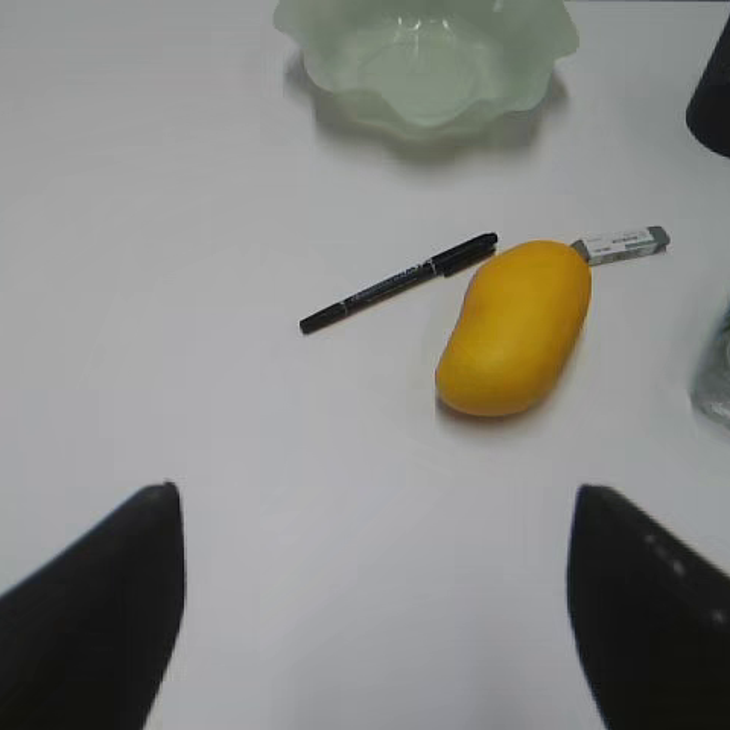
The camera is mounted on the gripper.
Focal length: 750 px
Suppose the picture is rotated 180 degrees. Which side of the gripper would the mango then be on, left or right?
Left.
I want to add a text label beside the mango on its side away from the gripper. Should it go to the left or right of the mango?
Right.
